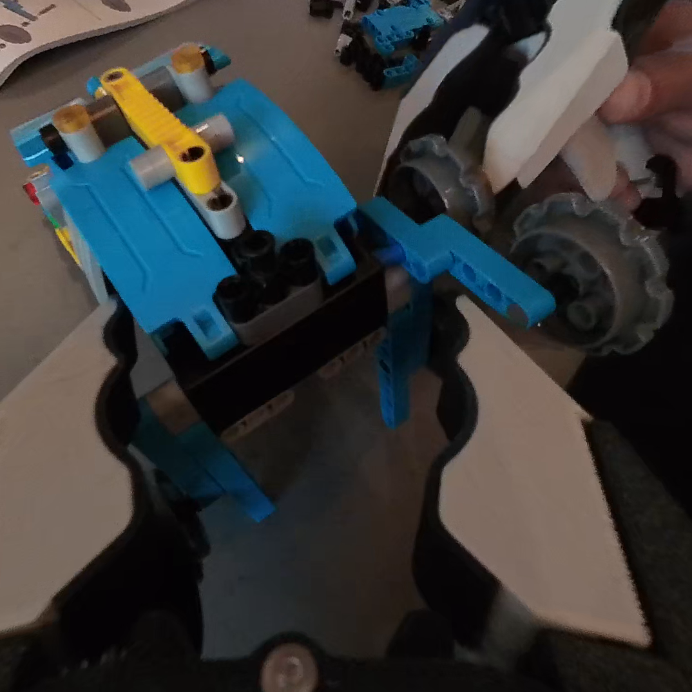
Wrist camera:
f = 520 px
> Checking: how far is pixel (615, 579) from my camera right now?
(A) 6.9 cm (B) 3.1 cm (C) 1.4 cm
(A) 6.9 cm
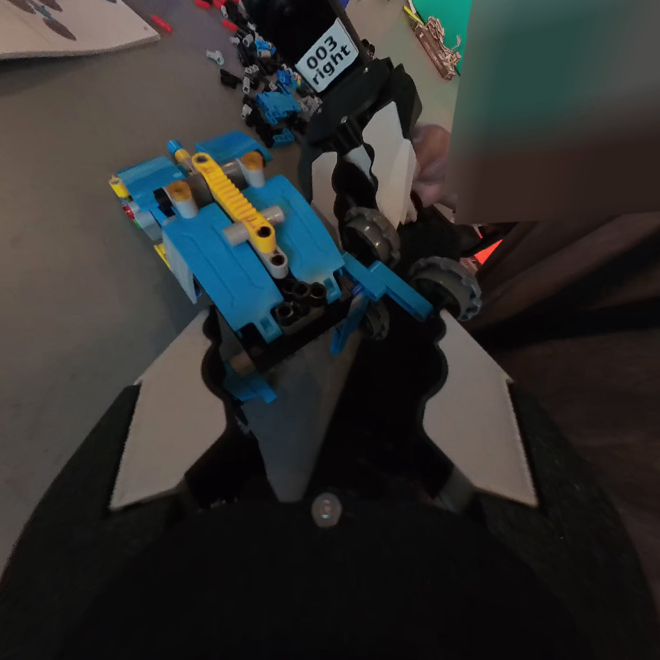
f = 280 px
> Checking: how far is pixel (174, 465) from my camera right now?
(A) 3.7 cm (B) 10.6 cm (C) 2.2 cm (D) 6.2 cm
(D) 6.2 cm
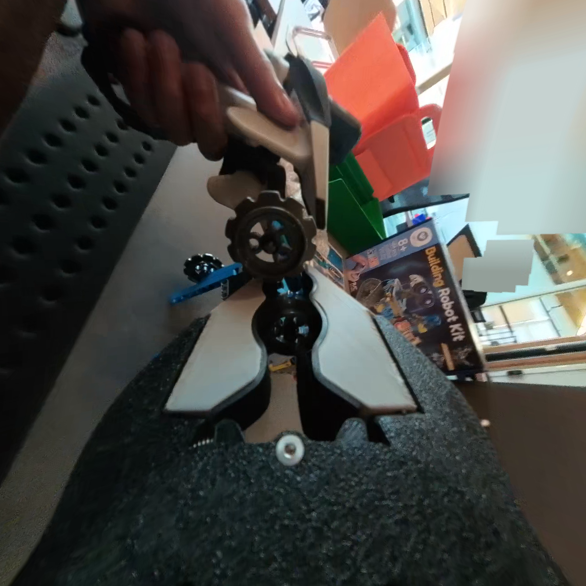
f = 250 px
> Checking: how far is pixel (22, 221) from my camera right now?
(A) 52.8 cm (B) 15.5 cm (C) 28.6 cm
(B) 15.5 cm
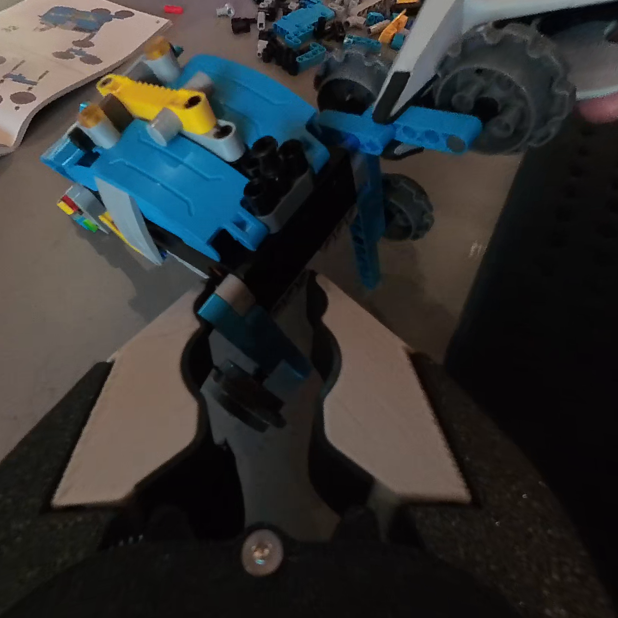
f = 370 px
> Checking: how far is pixel (120, 48) from my camera right now?
(A) 28.3 cm (B) 18.0 cm
(A) 28.3 cm
